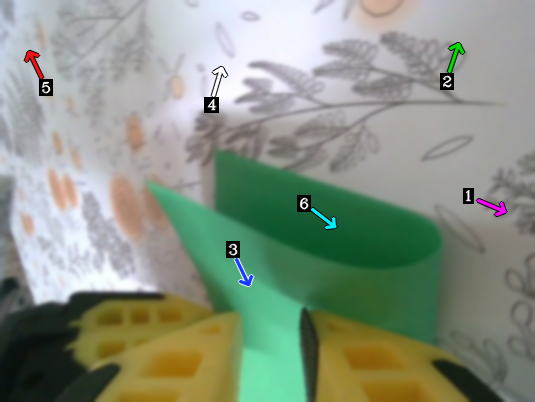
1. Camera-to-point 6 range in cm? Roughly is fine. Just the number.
10
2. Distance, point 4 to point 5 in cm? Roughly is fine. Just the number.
23
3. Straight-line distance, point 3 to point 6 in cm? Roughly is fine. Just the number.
5
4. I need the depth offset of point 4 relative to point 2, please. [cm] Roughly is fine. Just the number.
5
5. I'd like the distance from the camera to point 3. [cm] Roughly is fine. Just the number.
13
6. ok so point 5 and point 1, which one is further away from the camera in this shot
point 5
